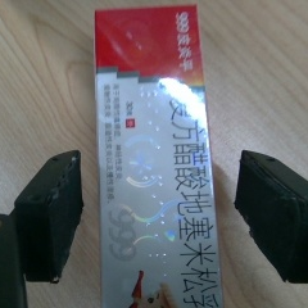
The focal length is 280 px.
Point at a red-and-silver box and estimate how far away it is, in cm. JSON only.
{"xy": [156, 160], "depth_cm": 9.7}
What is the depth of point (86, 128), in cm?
12.6
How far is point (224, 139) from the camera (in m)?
0.121
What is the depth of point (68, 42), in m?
0.132
